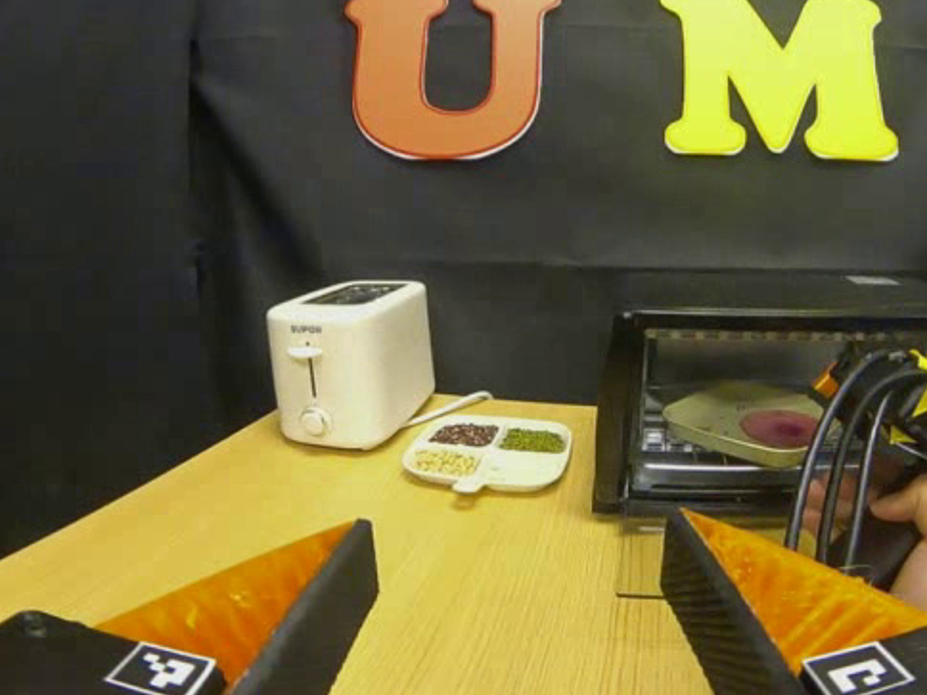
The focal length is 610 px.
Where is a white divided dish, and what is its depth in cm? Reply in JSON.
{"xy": [472, 462], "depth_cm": 52.9}
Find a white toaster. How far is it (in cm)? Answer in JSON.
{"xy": [345, 334], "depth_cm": 53.6}
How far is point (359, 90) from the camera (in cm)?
81.1
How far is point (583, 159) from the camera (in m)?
0.797
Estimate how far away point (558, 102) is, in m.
0.796
